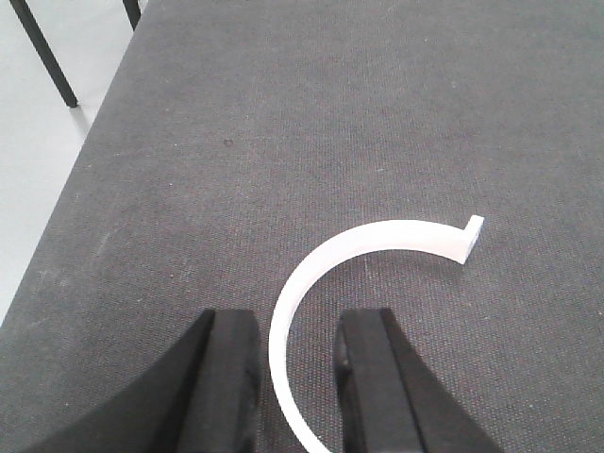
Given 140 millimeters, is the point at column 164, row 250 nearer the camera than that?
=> no
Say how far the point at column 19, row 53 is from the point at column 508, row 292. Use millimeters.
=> Best guess: 2126 millimeters.
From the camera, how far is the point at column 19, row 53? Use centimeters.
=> It's 190.2 centimeters away.
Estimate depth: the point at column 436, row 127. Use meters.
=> 0.393 meters, roughly.
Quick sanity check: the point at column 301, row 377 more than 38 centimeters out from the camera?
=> no
